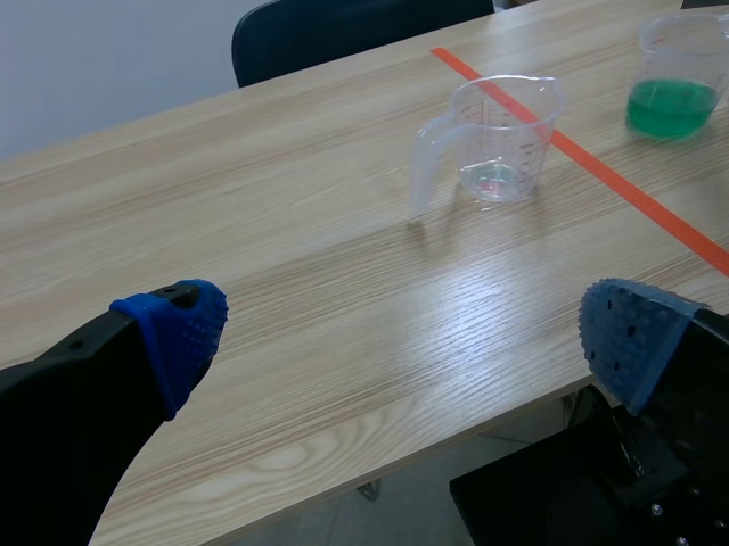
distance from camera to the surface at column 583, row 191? 0.412 m or so.
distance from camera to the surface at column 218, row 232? The surface at column 218, row 232 sits about 0.443 m away.
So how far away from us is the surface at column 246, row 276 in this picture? About 0.396 m from the camera.
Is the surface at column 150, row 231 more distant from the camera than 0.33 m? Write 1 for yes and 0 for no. 1
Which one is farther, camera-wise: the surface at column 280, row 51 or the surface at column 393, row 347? The surface at column 280, row 51 is deeper.
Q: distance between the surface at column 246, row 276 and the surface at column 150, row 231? I'd say 0.140 m.
